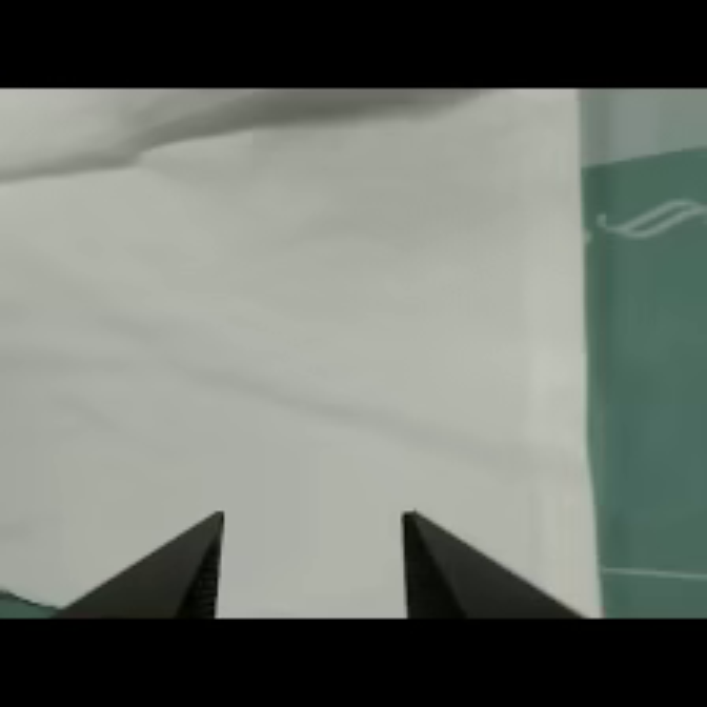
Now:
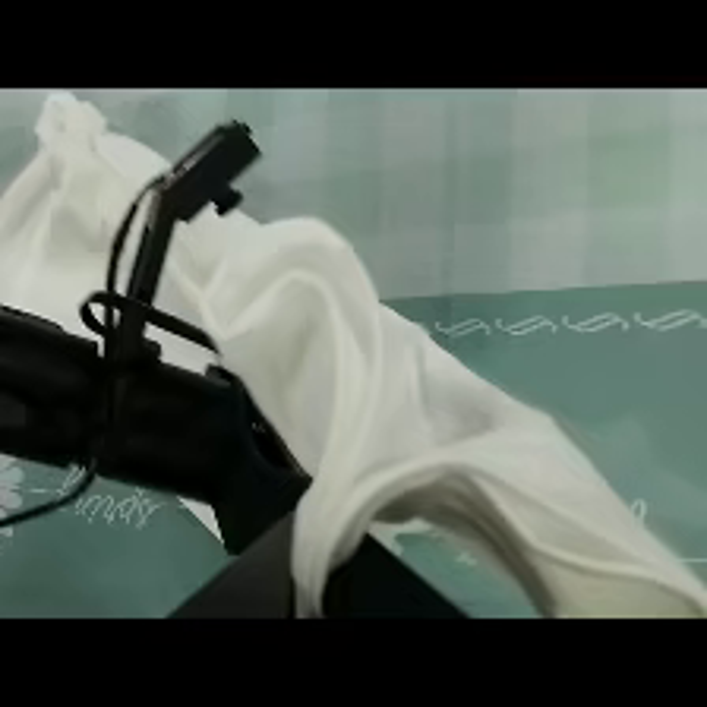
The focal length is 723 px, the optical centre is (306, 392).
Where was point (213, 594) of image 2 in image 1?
on the gripper
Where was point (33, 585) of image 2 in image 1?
out of view
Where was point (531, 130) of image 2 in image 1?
out of view
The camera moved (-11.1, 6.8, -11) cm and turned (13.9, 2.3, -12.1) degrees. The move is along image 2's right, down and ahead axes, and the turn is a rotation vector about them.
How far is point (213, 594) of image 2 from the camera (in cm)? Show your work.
Same point in image 1: it moves with the camera, so can't triangulate
Estimated depth: about 14.0 cm
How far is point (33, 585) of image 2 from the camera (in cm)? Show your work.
Same point in image 1: out of view, so can't triangulate
Estimated depth: about 55.0 cm
